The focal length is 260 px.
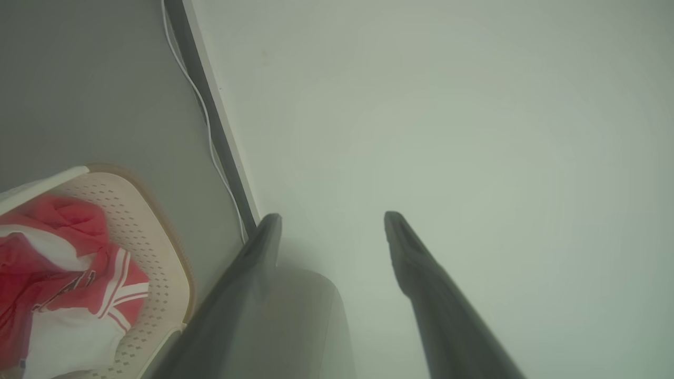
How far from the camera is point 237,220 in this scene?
2.806 ft

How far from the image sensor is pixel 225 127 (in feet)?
2.315

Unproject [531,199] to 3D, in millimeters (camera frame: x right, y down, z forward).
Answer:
(495, 1, 652)

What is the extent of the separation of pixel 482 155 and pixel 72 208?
77.7 cm

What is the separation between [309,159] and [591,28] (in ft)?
2.151

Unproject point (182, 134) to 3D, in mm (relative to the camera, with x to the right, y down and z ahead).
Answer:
(-385, -160, 627)

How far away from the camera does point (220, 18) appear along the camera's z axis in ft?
1.891

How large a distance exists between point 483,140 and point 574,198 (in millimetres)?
288

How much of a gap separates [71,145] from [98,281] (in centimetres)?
23.1

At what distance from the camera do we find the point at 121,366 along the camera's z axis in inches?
14.12

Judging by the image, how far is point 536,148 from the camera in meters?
0.587

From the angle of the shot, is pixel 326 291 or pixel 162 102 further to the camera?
pixel 326 291

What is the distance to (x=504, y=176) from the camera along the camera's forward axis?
2.088ft

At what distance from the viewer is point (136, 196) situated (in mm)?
357

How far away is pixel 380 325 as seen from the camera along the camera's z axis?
1047 mm

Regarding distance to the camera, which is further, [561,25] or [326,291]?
[326,291]

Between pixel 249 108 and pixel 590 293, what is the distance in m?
1.138

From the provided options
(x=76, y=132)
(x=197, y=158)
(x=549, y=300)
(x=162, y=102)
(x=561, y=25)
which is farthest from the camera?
(x=549, y=300)

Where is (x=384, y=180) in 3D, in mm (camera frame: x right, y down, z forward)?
(126, -51, 712)

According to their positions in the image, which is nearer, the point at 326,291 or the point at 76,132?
the point at 76,132

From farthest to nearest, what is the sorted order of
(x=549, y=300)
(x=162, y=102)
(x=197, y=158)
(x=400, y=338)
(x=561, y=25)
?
1. (x=400, y=338)
2. (x=549, y=300)
3. (x=197, y=158)
4. (x=162, y=102)
5. (x=561, y=25)

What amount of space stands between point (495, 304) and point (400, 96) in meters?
0.754

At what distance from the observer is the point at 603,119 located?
0.527 meters
